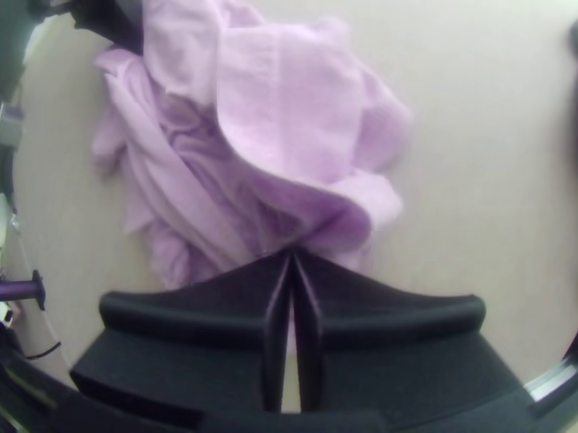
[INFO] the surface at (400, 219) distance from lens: 13.4 cm
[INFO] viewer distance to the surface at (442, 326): 3.9 cm
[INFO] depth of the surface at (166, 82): 15.2 cm
